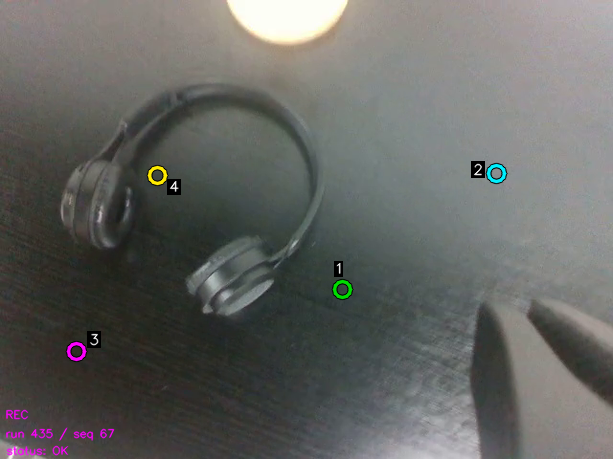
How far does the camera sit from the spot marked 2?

About 480 millimeters from the camera.

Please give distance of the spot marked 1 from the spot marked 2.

About 163 millimeters, straight-line.

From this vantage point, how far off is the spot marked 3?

Roughly 432 millimeters from the viewpoint.

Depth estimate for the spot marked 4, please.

Approximately 466 millimeters.

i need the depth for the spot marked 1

It's about 447 millimeters away.

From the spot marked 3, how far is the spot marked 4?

Roughly 148 millimeters in a straight line.

